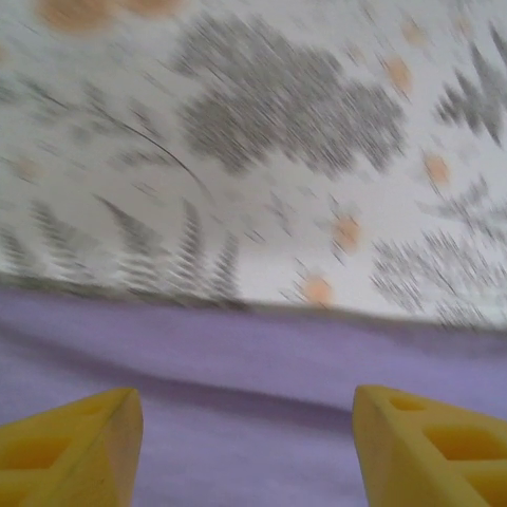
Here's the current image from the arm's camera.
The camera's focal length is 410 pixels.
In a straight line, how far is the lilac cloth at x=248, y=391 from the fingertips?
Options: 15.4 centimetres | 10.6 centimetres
10.6 centimetres
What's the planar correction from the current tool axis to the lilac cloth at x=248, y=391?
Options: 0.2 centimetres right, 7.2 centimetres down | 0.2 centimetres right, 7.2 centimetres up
0.2 centimetres right, 7.2 centimetres down
